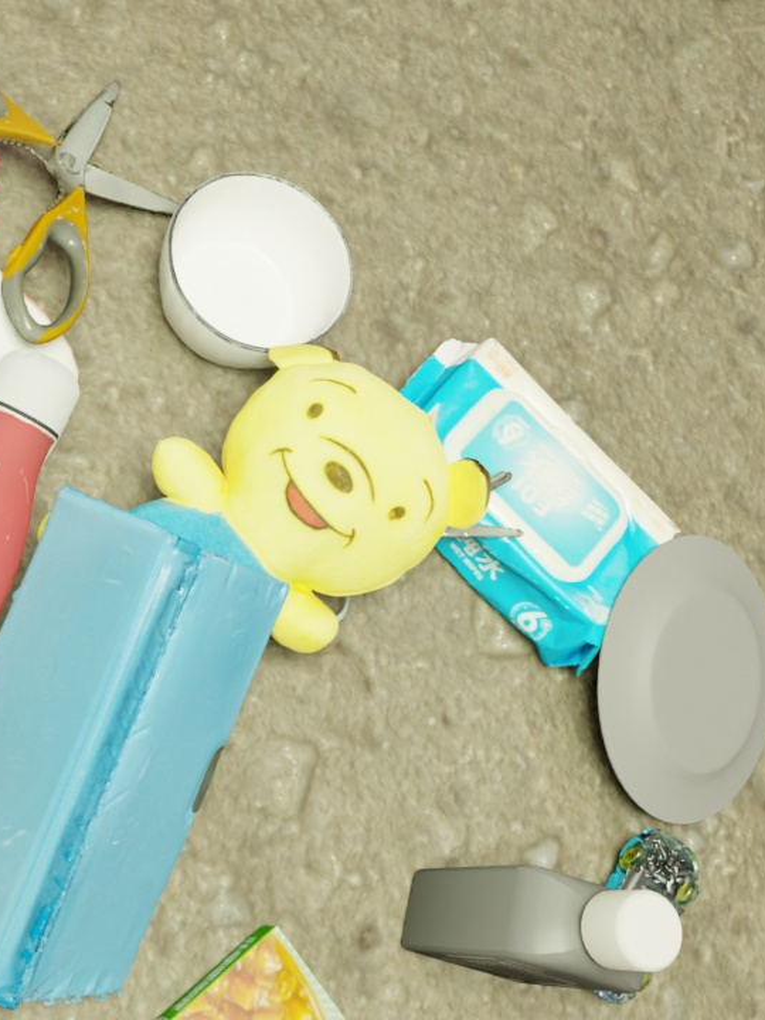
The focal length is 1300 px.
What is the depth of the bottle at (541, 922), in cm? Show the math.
Edges: (407, 899), (677, 956)
Physical size ≈ 14.2 cm
Size in pixels = √((677 - 407)² + (956 - 899)²) = 276 px
Depth = focal length · physical size / size in pixels = 1300 · 14.2 / 276 = 66.9 cm
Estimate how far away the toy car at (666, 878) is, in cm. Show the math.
Edges: (689, 846), (594, 995)
Physical size ≈ 10.4 cm
Size in pixels = √((689 - 594)² + (995 - 846)²) = 177 px
Depth = focal length · physical size / size in pixels = 1300 · 10.4 / 177 = 76.4 cm
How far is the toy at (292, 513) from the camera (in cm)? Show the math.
Edges: (271, 351), (460, 528)
Physical size ≈ 14.1 cm
Size in pixels = √((460 - 271)² + (528 - 351)²) = 259 px
Depth = focal length · physical size / size in pixels = 1300 · 14.1 / 259 = 70.8 cm
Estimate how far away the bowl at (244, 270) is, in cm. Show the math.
Edges: (255, 173), (255, 369)
Physical size ≈ 11.7 cm
Size in pixels = 369 - 173 = 196 px
Depth = focal length · physical size / size in pixels = 1300 · 11.7 / 196 = 77.6 cm
